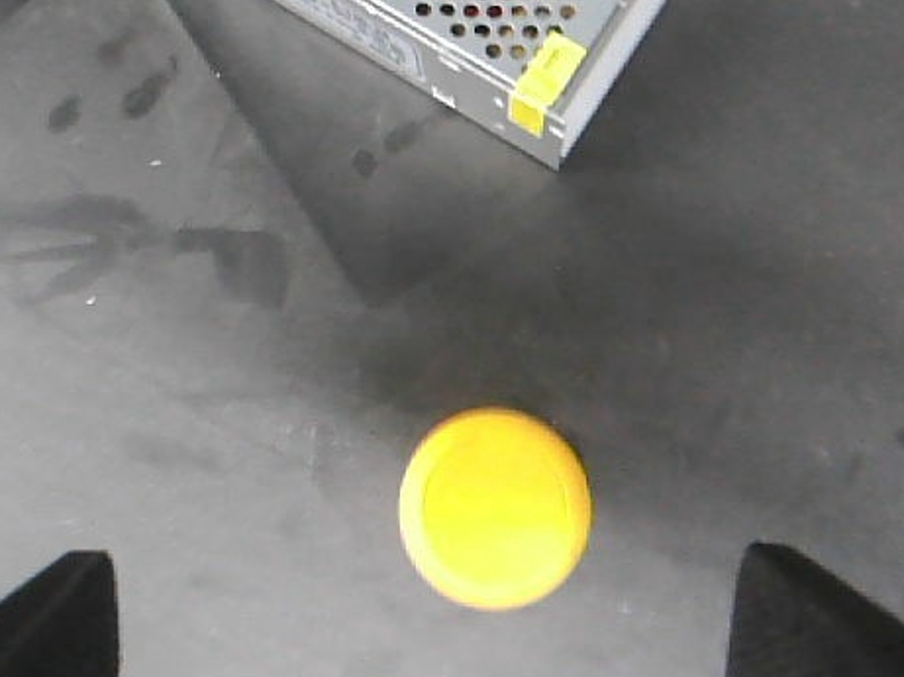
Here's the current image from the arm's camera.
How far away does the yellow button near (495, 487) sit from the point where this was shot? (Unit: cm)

19.8 cm

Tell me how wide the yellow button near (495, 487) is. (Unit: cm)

3.9 cm

